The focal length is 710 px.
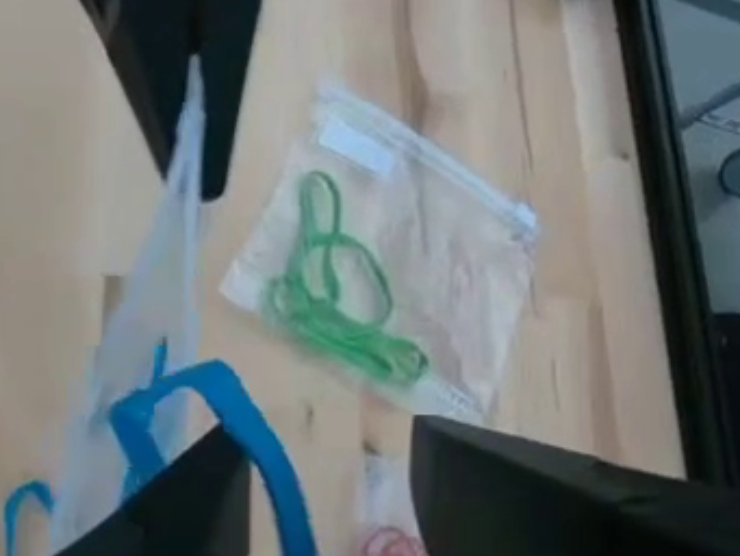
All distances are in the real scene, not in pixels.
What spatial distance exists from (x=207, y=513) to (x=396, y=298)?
0.319 m

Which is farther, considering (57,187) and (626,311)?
(626,311)

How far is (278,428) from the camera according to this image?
32.9 centimetres

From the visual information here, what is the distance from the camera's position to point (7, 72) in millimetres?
311

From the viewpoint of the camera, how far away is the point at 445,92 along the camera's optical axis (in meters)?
0.450

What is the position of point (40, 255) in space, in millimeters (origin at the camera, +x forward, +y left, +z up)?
(295, 146, 11)

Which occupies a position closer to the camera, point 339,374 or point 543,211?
point 339,374

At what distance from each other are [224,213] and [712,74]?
1941 millimetres

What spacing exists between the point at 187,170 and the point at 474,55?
0.373 metres

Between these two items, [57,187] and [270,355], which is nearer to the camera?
[57,187]

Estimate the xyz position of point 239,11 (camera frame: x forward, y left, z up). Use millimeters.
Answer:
(133, 25, 50)

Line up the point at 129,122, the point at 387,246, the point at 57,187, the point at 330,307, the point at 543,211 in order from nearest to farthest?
1. the point at 57,187
2. the point at 129,122
3. the point at 330,307
4. the point at 387,246
5. the point at 543,211

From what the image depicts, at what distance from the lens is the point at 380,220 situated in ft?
1.301

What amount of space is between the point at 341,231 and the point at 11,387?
185 mm

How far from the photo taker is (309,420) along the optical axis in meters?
0.339

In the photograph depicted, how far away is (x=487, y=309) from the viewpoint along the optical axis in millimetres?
416

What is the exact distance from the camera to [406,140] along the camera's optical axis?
42.2cm

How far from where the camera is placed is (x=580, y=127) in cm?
50.4

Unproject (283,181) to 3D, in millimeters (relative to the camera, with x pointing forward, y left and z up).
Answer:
(371, 47, 50)

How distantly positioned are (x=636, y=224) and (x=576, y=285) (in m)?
0.079

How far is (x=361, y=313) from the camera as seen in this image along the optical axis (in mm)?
372

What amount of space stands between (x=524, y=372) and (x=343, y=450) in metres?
0.127

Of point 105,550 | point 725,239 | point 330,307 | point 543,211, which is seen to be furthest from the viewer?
point 725,239
